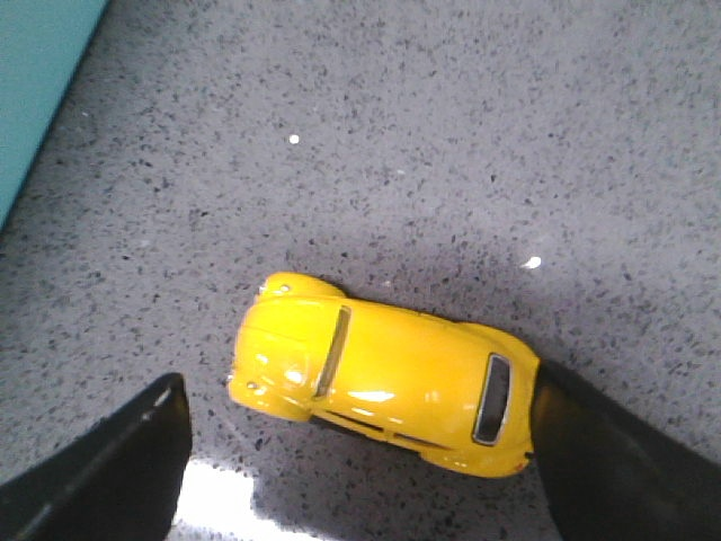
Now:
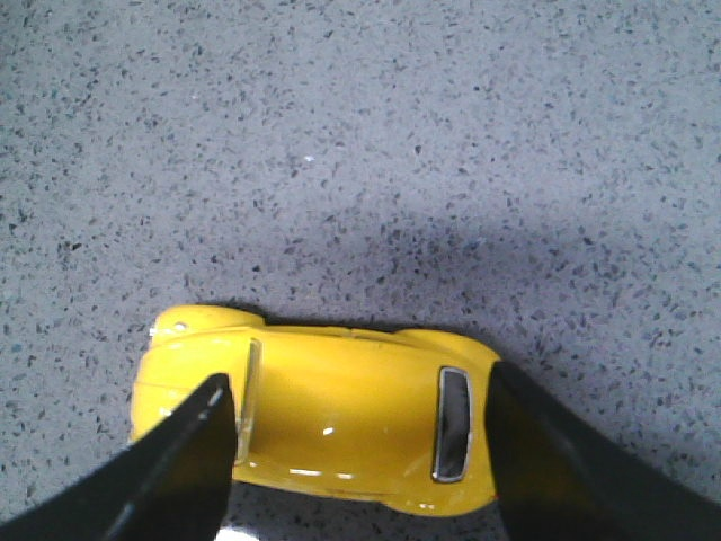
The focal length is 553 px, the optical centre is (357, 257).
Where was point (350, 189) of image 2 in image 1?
[431, 202]
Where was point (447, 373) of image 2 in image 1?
[495, 359]
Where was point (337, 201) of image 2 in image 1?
[419, 210]
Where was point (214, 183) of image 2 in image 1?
[321, 180]
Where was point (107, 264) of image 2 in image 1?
[226, 232]
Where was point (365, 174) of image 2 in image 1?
[445, 191]
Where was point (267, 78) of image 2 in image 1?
[376, 102]
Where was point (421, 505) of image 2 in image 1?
[456, 462]
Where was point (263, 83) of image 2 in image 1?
[372, 106]
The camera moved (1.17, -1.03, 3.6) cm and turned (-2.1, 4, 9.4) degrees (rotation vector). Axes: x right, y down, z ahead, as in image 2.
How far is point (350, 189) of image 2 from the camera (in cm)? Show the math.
In image 1: (431, 202)
Lens distortion: small
Without the rotation = (431, 202) rotated by (2.1, -4, -9.4) degrees = (381, 174)
Disparity in x = 381 - 350 = 31 px
Pixels from centre = 381 - 357 = 24 px
Depth = (focal length × move right - pixels from centre × move ahead) / disparity = (553 × 1.17 - 24 × 3.6) / 31 = (647.01 - 86.4) / 31 = 560.61 / 31 = 18.1 cm
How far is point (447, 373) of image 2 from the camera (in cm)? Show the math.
In image 1: (495, 359)
Lens distortion: small
Without the rotation = (495, 359) rotated by (2.1, -4, -9.4) degrees = (467, 317)
Disparity in y = 317 - 373 = -56 px
Pixels from centre = 317 - 257 = 60 px
Depth = (focal length × move down - pixels from centre × move ahead) / disparity = (553 × (-1.03) - 60 × 3.6) / (-56) = (-569.59 - 216) / (-56) = -785.59 / (-56) = 14.0 cm
